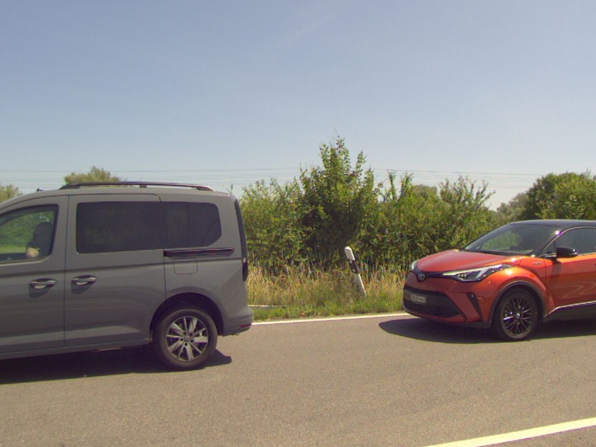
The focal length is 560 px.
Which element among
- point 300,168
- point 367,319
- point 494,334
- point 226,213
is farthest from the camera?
point 300,168

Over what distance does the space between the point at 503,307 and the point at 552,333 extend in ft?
2.54

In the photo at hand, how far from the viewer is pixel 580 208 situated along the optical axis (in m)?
22.9

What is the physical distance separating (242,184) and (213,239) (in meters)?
12.0

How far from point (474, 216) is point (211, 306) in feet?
58.6

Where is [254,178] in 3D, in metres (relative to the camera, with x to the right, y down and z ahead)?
(-1.61, -1.57, 20.40)

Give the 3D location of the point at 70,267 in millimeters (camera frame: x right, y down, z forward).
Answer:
(-2157, 400, 5231)

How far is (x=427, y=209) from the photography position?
21.3 meters

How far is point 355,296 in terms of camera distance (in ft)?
32.2

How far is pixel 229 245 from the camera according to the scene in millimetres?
5902

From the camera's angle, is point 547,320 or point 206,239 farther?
point 547,320

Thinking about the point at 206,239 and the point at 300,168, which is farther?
the point at 300,168

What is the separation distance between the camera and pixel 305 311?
918cm

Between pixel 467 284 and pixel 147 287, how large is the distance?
13.4 feet

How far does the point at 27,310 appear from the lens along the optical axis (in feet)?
16.5

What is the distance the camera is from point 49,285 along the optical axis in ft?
16.8

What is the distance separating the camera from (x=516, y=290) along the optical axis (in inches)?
293

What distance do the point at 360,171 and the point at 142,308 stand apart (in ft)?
46.6

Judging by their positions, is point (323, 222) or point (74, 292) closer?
point (74, 292)

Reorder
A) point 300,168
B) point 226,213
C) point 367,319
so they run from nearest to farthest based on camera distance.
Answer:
point 226,213, point 367,319, point 300,168

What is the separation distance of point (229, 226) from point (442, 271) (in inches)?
126

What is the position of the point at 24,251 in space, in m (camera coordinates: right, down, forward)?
(-2.57, 0.25, 5.18)

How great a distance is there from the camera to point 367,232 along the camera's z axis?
1976 centimetres
